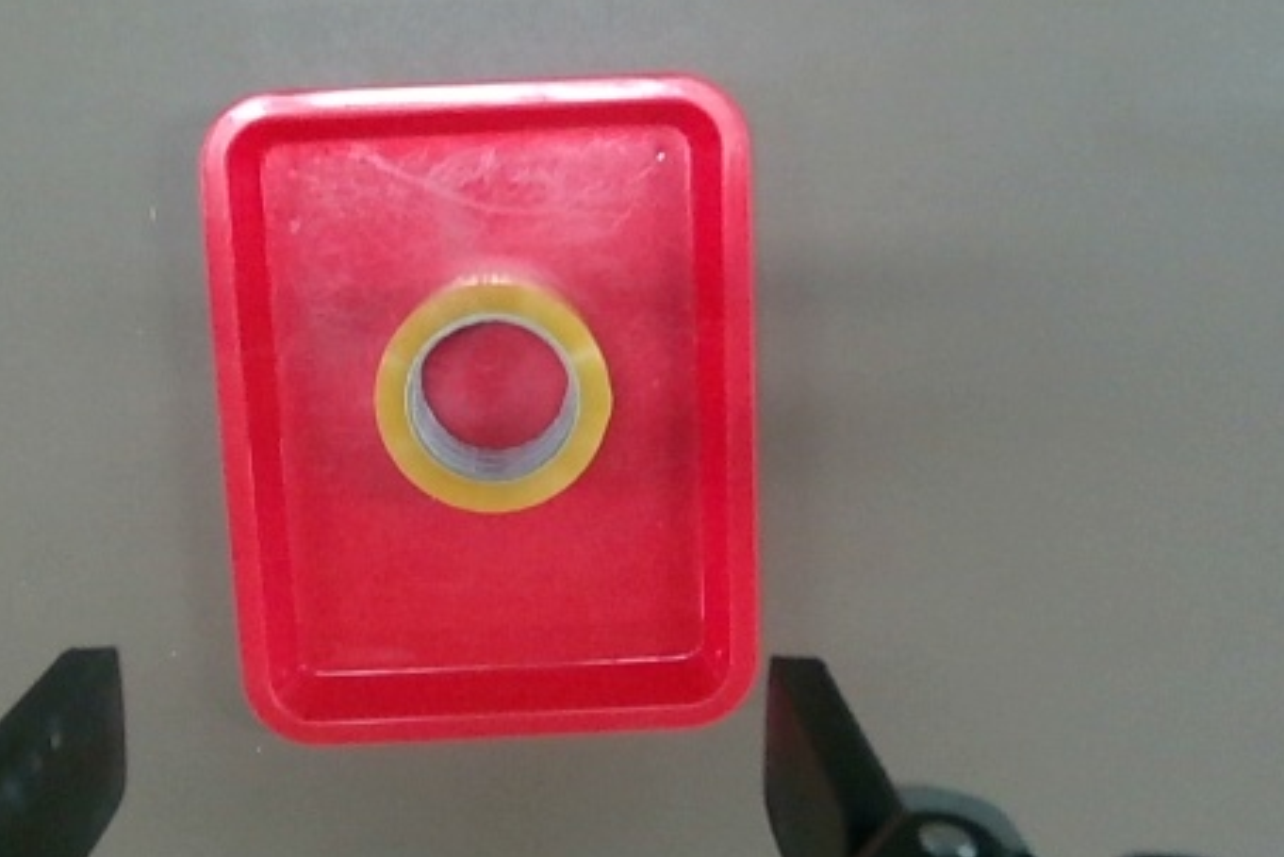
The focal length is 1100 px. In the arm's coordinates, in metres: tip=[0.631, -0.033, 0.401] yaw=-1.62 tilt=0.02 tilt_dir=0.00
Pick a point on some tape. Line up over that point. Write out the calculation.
Tape: at (493, 479)
Spot straight below the gripper: (500, 327)
Offset right in the picture ≈ -0.004 m
Offset up in the picture ≈ -0.066 m
Picture right, in the arm's axes = (cos(yaw), sin(yaw)) = (cos(-1.62), sin(-1.62)) = (-0.049, -0.999)
Picture up, in the arm's axes = (-sin(yaw), cos(yaw)) = (0.999, -0.049)
Move = offset right · picture right + offset up · picture up = -0.004 · (-0.049, -0.999) + (-0.066) · (0.999, -0.049) = (-0.066, 0.007) m
New position = tip + move = (0.631, -0.033) + (-0.066, 0.007) = (0.565, -0.026) m
Distance to move = √((-0.066)² + 0.007²) = 0.066 m
Already lined up (within 0.02 m)? 0.066 ≥ 0.02, so no
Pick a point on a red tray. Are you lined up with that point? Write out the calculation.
Red tray: at (422, 598)
Spot straight below the gripper: (500, 327)
Offset right in the picture ≈ -0.043 m
Offset up in the picture ≈ -0.145 m
Picture right, in the arm's axes = (cos(yaw), sin(yaw)) = (cos(-1.62), sin(-1.62)) = (-0.049, -0.999)
Picture up, in the arm's axes = (-sin(yaw), cos(yaw)) = (0.999, -0.049)
Move = offset right · picture right + offset up · picture up = -0.043 · (-0.049, -0.999) + (-0.145) · (0.999, -0.049) = (-0.143, 0.050) m
New position = tip + move = (0.631, -0.033) + (-0.143, 0.050) = (0.488, 0.017) m
Distance to move = √((-0.143)² + 0.050²) = 0.151 m
Lined up (within 0.02 m)? 0.151 ≥ 0.02, so no
